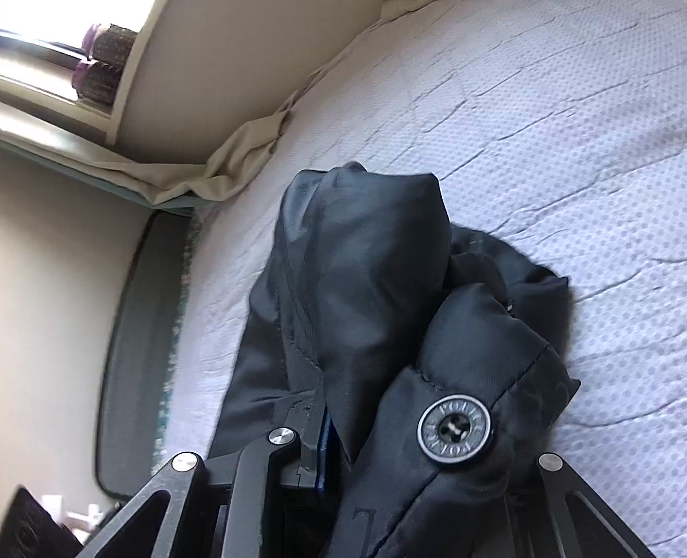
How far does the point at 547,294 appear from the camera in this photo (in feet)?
0.469

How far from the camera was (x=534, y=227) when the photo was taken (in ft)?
0.599

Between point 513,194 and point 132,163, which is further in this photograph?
point 132,163

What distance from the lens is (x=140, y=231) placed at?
1.078 meters

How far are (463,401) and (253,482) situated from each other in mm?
52

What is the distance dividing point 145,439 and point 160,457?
74 mm

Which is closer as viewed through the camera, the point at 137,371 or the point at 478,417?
the point at 478,417

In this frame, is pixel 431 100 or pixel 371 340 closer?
pixel 371 340

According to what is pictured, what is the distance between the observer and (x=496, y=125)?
0.755 feet

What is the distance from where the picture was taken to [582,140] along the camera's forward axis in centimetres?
16.2

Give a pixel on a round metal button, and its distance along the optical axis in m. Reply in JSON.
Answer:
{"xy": [454, 430], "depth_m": 0.060}

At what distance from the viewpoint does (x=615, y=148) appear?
140 mm

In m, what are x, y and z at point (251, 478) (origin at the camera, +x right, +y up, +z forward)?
(-0.023, -0.047, 0.064)

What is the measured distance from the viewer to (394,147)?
1.139 ft

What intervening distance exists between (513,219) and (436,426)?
18.3 centimetres

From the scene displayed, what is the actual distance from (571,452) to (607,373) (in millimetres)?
45

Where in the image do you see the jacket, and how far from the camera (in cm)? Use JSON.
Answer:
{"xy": [367, 278], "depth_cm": 8.8}

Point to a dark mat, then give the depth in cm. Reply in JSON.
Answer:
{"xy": [133, 356], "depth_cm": 89.4}

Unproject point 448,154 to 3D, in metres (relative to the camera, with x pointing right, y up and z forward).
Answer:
(0.095, 0.116, 0.270)

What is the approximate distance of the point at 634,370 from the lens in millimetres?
106
